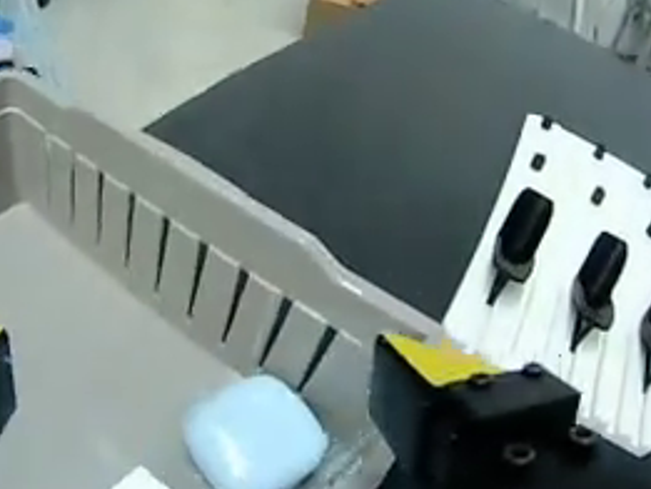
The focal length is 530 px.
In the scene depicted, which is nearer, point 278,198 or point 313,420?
point 313,420

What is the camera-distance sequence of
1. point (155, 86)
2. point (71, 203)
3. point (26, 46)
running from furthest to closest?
point (155, 86), point (26, 46), point (71, 203)

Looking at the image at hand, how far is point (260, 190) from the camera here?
0.326 meters

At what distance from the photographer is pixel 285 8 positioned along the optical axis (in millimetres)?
2482

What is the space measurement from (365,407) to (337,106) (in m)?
0.277

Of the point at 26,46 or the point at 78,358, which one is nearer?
the point at 78,358

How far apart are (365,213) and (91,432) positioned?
0.208 meters

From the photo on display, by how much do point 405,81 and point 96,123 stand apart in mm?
341

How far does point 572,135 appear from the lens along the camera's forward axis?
1.532 ft

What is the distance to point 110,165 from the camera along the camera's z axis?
0.212m

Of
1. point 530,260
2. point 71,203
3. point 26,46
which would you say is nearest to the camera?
point 71,203

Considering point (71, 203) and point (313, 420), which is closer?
point (313, 420)

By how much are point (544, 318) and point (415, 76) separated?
0.286 m

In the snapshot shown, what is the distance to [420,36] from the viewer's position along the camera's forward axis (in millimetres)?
573

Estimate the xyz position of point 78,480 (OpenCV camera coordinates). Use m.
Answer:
(-0.091, 0.100, 0.181)

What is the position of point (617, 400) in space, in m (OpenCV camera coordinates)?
(0.173, 0.096, 0.263)

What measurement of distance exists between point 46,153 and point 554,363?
0.294m

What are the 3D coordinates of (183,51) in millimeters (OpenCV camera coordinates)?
(-563, -779, 1966)

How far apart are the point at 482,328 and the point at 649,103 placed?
22.41 inches

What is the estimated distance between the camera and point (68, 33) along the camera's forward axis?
1.876 m

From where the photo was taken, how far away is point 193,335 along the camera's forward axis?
0.781 feet

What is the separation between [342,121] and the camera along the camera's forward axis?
402 mm

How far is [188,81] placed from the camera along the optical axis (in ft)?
5.956
